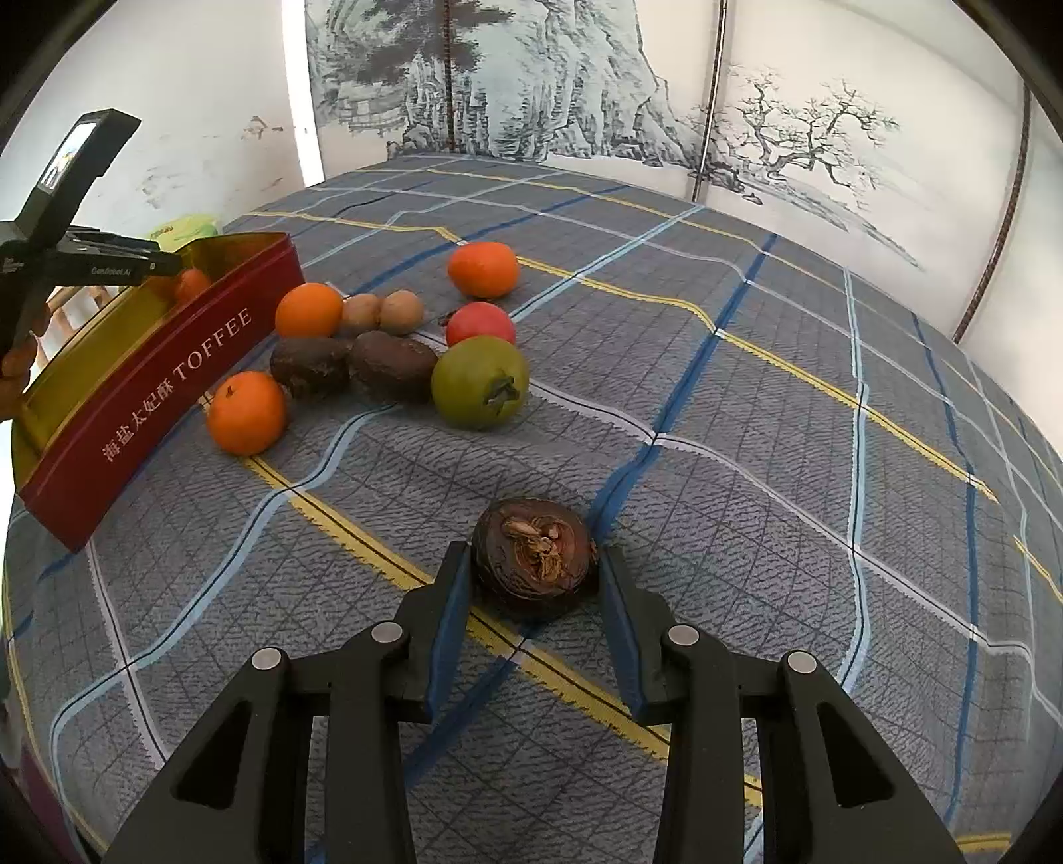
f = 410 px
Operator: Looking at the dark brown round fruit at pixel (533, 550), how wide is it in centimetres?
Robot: 3.4 centimeters.
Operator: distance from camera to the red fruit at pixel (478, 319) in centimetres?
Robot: 17.5 centimeters.
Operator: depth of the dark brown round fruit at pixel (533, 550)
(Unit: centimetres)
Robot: 10.6 centimeters.
